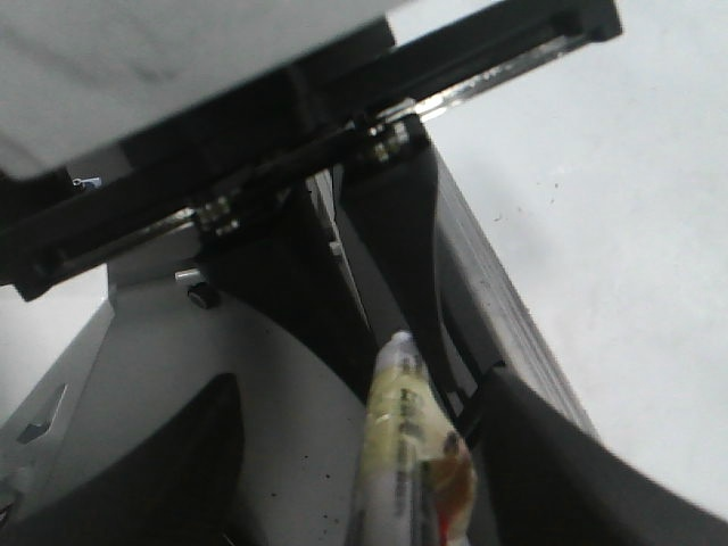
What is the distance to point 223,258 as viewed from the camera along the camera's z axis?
13.4 cm

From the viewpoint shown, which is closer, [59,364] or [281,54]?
[281,54]

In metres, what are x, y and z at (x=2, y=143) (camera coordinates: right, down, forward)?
(-0.039, -0.013, 0.060)

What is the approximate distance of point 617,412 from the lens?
0.226m

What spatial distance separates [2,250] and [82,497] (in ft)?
0.248

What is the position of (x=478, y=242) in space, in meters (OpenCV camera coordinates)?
(0.057, -0.010, 0.291)

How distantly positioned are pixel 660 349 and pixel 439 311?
11.6 cm

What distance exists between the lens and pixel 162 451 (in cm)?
8.0

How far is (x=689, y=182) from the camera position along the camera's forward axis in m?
0.232

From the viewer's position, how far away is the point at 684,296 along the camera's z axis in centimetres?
22.2

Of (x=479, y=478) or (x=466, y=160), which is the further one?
(x=466, y=160)

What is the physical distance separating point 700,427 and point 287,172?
181mm

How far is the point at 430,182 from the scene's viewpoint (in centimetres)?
13.6

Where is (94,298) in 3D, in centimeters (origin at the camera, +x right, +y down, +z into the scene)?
(-17.2, 2.4, 35.2)

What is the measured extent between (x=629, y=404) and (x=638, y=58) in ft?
0.520

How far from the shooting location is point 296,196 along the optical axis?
0.133 metres

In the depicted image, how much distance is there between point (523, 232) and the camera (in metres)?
0.277

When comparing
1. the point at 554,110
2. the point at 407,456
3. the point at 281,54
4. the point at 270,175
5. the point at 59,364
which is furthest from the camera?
the point at 59,364

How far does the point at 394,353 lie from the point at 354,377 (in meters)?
0.023

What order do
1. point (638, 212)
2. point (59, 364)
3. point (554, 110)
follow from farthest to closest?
point (59, 364) > point (554, 110) > point (638, 212)

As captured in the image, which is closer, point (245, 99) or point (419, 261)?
point (245, 99)

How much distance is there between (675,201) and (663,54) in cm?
7.3

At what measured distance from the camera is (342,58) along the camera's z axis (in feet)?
0.372
